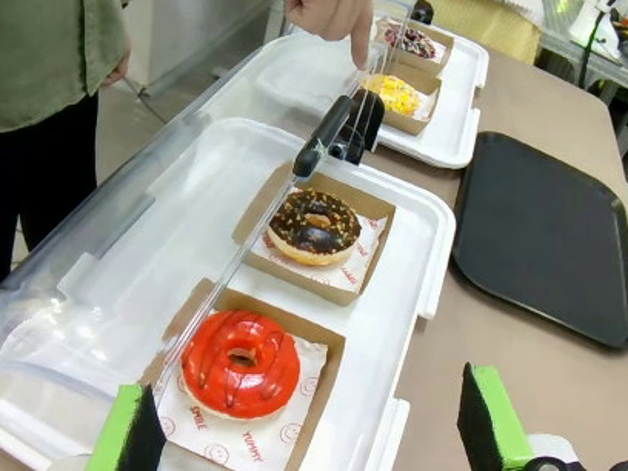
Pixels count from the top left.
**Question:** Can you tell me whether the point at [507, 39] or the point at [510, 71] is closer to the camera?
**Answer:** The point at [510, 71] is closest.

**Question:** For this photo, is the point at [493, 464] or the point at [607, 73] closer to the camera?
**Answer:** Closer: the point at [493, 464]

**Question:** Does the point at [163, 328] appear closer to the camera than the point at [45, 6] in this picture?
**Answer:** yes

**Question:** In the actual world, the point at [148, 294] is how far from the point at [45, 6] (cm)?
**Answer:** Looks like 35.3 centimeters.

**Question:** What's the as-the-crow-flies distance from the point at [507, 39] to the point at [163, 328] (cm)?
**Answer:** Looks like 146.9 centimeters.

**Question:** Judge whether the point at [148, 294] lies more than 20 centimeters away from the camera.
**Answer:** yes

